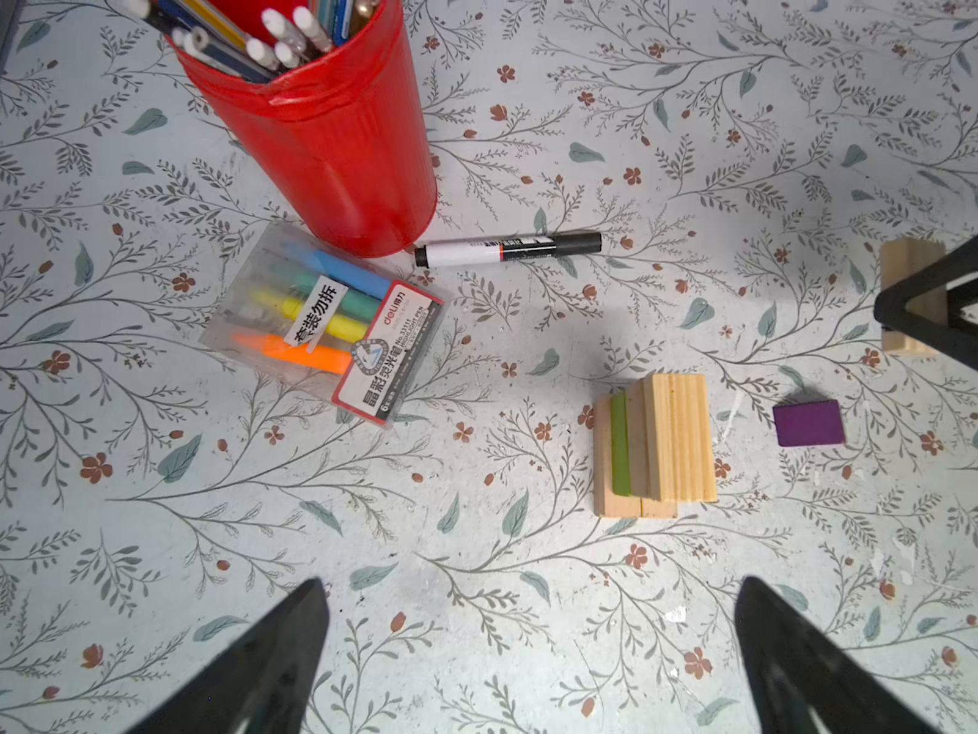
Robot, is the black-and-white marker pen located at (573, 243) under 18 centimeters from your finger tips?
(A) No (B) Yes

(A) No

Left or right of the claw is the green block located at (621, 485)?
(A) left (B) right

(B) right

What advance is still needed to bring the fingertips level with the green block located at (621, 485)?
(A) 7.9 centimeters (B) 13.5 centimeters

(B) 13.5 centimeters

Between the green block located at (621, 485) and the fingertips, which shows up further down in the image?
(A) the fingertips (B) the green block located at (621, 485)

(A) the fingertips

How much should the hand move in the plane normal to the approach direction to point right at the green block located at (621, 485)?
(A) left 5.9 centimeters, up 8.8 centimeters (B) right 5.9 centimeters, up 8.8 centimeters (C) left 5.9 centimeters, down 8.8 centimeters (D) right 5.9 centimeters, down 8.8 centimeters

(D) right 5.9 centimeters, down 8.8 centimeters

